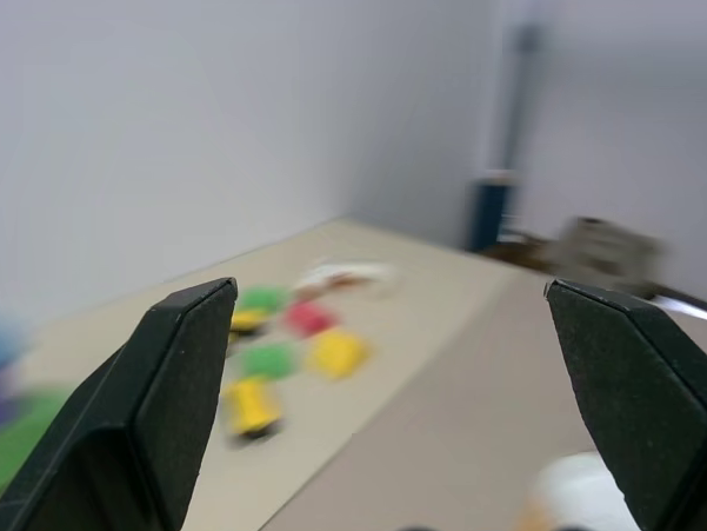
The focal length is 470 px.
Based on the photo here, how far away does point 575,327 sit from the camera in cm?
9.1

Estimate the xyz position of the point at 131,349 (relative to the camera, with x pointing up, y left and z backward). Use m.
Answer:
(-0.013, 0.034, -0.070)

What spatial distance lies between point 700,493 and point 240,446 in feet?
1.28

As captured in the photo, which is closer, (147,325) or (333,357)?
(147,325)

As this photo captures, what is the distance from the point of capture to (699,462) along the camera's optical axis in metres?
0.06

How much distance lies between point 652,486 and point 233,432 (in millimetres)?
397

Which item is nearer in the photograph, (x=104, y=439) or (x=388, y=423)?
(x=104, y=439)

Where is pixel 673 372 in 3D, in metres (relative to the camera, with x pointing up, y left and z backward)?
(-0.015, -0.046, -0.066)

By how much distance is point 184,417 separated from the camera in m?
0.07

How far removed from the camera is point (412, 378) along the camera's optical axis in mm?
508

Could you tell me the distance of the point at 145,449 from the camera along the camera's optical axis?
6.1cm

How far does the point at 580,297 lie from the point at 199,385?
7.1 centimetres

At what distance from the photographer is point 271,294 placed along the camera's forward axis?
2.054 ft

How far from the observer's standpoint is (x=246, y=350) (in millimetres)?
498

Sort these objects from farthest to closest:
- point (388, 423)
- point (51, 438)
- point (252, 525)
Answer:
point (388, 423), point (252, 525), point (51, 438)

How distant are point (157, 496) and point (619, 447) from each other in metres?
0.07

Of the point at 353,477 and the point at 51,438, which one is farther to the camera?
the point at 353,477

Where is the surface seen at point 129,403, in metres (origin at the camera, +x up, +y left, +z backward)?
(-0.018, 0.030, -0.061)

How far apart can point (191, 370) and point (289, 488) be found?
0.34m

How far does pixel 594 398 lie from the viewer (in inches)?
3.41

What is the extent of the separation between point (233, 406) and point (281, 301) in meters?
0.22

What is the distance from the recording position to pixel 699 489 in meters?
0.06

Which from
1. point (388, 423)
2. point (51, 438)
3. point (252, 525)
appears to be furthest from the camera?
point (388, 423)
